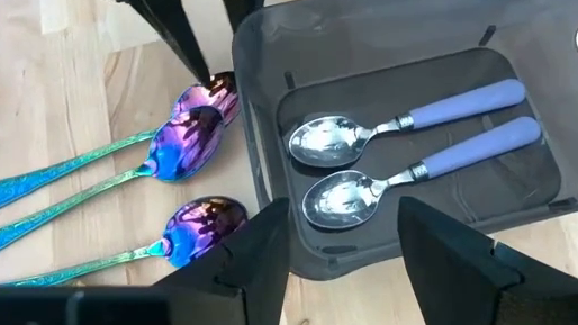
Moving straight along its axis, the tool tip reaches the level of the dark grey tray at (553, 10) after 129 millimeters.
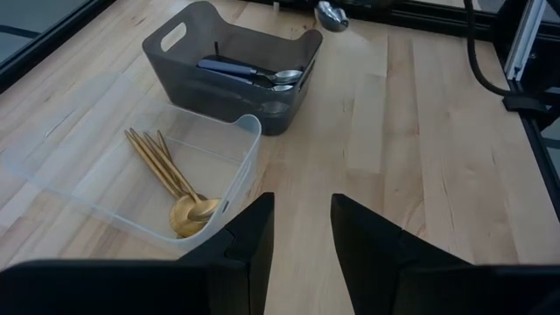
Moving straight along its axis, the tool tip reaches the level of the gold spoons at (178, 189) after 165 millimeters.
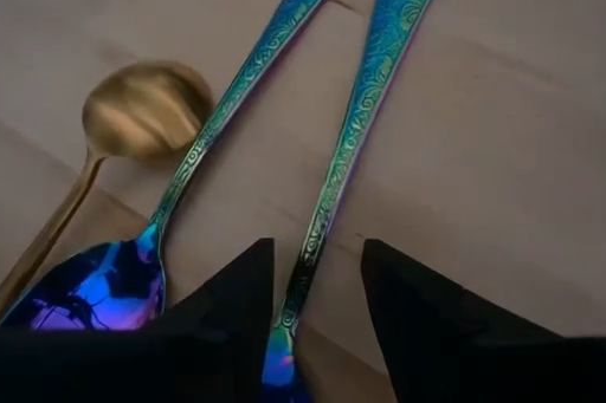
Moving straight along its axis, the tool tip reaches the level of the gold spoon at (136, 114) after 15 millimeters.
